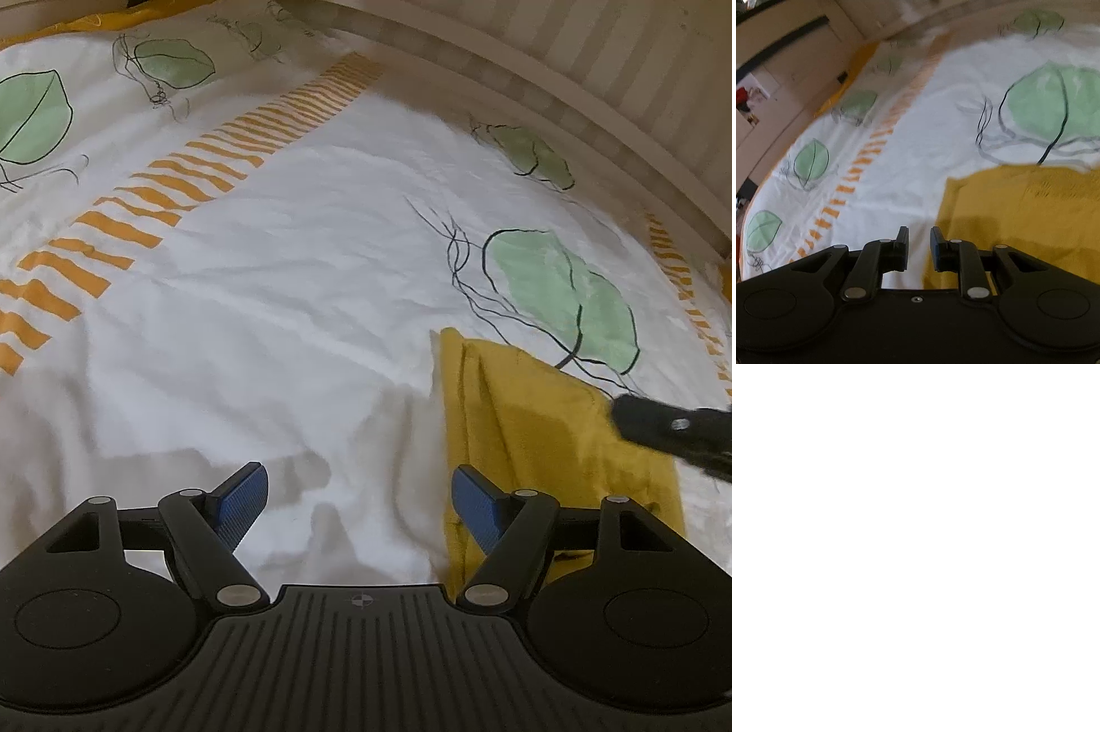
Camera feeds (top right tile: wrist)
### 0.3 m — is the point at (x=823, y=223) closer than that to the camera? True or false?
False.

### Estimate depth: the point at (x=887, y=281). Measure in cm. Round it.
Approximately 24 cm.

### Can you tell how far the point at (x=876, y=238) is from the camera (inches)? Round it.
Approximately 12 in.

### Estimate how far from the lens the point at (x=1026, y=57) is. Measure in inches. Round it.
Approximately 16 in.

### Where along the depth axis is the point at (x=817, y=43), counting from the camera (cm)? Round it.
Approximately 84 cm.

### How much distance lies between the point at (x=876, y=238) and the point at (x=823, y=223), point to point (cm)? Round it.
Approximately 18 cm.

